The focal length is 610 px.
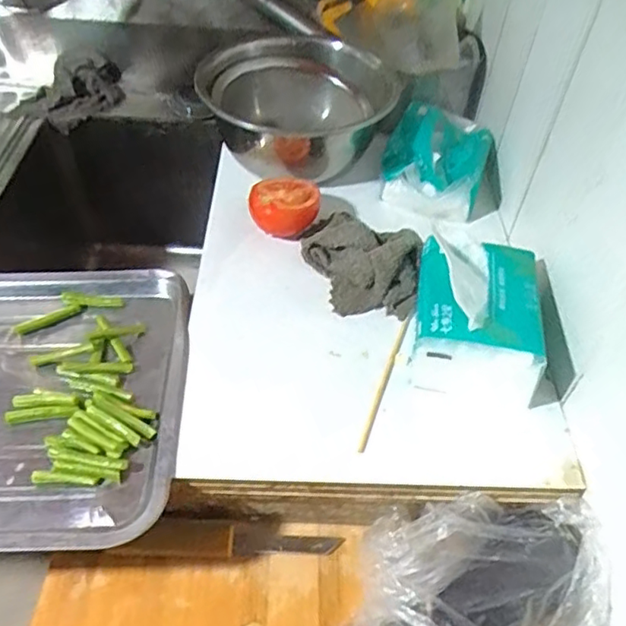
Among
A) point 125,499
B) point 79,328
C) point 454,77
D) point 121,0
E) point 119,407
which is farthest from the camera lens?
point 121,0

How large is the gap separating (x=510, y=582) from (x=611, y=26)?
1.314 ft

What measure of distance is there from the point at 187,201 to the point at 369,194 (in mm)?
427

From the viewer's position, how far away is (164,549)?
465 mm

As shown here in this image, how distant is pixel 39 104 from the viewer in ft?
2.465

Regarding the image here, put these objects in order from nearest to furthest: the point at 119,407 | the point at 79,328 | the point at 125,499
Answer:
the point at 125,499
the point at 119,407
the point at 79,328

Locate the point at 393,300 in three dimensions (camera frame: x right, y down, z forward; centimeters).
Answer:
(7.0, -1.1, 52.7)

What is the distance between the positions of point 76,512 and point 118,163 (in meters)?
0.560

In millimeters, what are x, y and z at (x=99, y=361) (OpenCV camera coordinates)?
(-172, 39, 489)

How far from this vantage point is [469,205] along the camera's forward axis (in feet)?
2.004

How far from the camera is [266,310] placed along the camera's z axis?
52.4cm

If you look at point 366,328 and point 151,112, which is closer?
point 366,328

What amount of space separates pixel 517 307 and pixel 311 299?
0.173 meters

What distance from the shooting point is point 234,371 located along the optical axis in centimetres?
49.6

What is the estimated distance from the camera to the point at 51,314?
535 millimetres

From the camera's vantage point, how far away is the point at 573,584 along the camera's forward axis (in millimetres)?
399

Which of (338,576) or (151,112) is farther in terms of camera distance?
(151,112)

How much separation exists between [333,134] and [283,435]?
0.962ft

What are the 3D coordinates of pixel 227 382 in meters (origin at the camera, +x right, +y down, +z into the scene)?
(-0.070, 0.057, 0.494)

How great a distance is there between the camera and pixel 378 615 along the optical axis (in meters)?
0.405

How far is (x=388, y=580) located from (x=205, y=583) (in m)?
0.141

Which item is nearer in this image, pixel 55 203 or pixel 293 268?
pixel 293 268

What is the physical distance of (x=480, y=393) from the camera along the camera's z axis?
0.473m
